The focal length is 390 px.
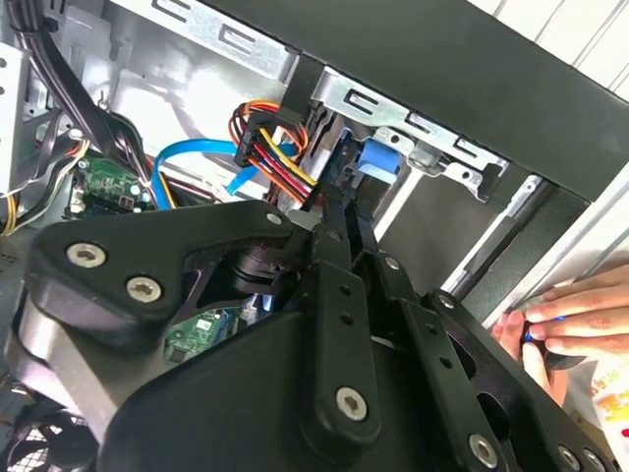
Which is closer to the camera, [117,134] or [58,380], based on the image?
[58,380]

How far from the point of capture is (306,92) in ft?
0.449

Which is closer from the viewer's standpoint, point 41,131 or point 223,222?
point 223,222

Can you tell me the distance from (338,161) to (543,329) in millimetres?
325

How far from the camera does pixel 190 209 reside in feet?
0.313

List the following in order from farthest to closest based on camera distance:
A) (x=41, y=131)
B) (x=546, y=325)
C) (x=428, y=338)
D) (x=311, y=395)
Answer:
1. (x=546, y=325)
2. (x=41, y=131)
3. (x=428, y=338)
4. (x=311, y=395)

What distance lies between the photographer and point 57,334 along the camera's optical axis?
6.5 centimetres

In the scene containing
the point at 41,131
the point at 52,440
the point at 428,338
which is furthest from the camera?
the point at 52,440

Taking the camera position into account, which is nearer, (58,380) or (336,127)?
(58,380)

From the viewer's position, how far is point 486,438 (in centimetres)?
6.8

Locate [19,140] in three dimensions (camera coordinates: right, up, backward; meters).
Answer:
(-0.117, 0.038, -0.154)

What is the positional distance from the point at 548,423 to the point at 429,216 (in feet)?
0.618

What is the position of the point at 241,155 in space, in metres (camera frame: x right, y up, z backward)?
(-0.029, 0.032, -0.160)

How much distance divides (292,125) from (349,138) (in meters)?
0.037

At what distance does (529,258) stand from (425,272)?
0.077 metres

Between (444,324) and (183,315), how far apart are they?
2.80 inches

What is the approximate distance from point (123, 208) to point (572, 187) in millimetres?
310

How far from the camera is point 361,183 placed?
17.2 centimetres

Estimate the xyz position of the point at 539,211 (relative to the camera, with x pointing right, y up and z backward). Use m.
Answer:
(0.093, 0.009, -0.159)

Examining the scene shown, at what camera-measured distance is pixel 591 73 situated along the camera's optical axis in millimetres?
298

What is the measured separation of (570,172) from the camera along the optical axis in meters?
0.150

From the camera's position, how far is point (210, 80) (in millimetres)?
291

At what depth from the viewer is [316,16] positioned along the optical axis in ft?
0.404
